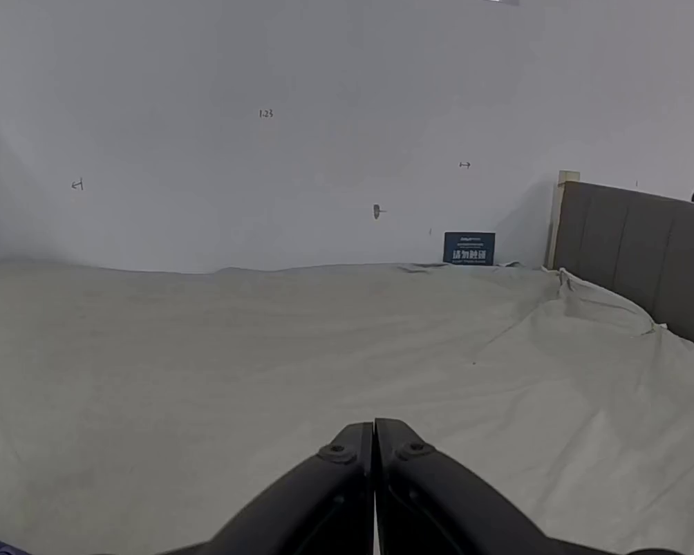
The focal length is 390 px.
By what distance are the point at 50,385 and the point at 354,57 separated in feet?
3.568

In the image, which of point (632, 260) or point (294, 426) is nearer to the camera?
point (294, 426)

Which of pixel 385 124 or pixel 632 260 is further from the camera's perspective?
pixel 385 124

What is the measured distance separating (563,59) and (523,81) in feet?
0.629

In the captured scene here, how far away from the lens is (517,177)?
3.857 feet

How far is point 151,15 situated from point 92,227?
0.693 m

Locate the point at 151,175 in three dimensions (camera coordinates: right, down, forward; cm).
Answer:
(-60.5, -30.1, 108.9)

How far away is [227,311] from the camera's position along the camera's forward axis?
0.826m

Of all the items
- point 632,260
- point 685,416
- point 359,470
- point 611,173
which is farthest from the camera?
point 611,173

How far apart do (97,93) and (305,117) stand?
68.6 cm

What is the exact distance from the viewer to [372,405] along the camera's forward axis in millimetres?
530

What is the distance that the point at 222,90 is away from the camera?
1.032 meters

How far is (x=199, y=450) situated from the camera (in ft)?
1.407

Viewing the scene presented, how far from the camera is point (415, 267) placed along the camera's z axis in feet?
3.751

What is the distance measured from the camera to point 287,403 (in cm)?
52.8

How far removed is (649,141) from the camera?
1159 mm

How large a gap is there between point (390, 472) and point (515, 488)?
395 millimetres

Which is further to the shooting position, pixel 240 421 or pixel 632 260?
pixel 632 260

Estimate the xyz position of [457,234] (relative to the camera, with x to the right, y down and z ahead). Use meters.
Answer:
(0.352, -0.136, 1.219)

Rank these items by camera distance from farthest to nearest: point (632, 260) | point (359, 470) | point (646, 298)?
point (632, 260)
point (646, 298)
point (359, 470)

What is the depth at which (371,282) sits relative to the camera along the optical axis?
1027 millimetres

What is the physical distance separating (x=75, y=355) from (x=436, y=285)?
83.1 cm

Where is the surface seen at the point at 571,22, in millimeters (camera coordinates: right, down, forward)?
(765, -879, 1013)
